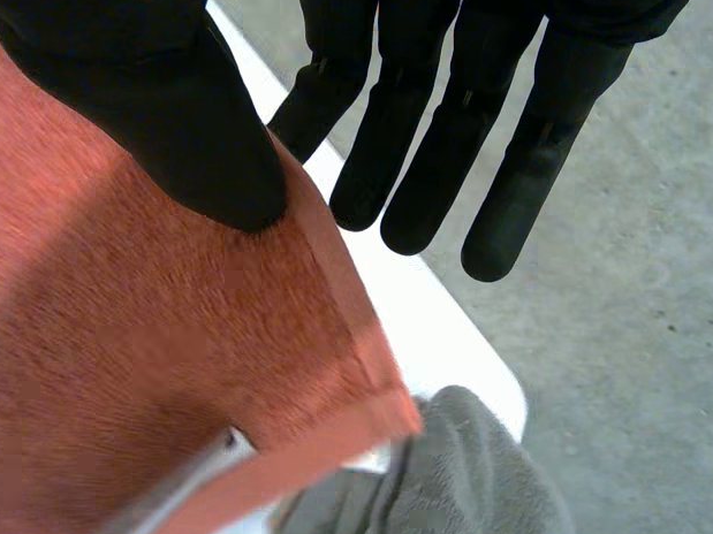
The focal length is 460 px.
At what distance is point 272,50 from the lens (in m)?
0.68

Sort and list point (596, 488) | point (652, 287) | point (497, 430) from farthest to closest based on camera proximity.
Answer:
1. point (596, 488)
2. point (652, 287)
3. point (497, 430)

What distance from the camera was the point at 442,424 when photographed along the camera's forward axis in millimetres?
342

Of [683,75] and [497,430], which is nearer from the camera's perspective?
[497,430]

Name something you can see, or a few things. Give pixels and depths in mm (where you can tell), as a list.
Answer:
- orange towel (134, 364)
- grey cloth (469, 477): 318 mm

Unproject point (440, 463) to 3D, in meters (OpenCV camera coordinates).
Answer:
(0.056, 0.132, 0.304)

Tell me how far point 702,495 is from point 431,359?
43.1 cm

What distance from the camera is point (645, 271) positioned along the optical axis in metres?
0.56

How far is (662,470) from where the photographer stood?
62.9 cm

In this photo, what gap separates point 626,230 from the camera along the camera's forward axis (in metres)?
0.55

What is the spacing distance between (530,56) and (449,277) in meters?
0.31

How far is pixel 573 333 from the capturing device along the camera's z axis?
0.62 m

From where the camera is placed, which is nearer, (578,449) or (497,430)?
(497,430)

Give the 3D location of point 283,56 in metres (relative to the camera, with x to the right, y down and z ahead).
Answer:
(-0.109, -0.316, 0.677)

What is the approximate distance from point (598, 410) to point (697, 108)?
0.40 m

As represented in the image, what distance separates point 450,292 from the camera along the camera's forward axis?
0.68 metres

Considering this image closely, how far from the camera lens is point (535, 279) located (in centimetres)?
62.0

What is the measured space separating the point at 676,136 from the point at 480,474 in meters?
0.43
